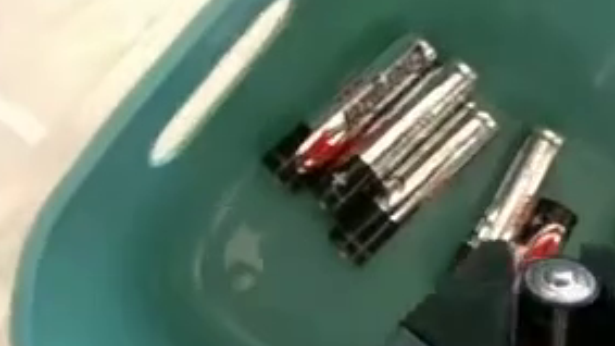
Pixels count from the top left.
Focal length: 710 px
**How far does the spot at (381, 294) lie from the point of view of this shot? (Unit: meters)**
0.145 m

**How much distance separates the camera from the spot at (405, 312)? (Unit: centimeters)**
14.5 cm

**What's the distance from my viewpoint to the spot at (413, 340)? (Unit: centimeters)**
7.2 cm

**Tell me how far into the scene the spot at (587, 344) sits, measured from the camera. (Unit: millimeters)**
81 mm

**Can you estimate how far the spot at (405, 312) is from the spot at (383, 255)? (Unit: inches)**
0.5 in

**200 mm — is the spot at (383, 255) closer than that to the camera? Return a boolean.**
true

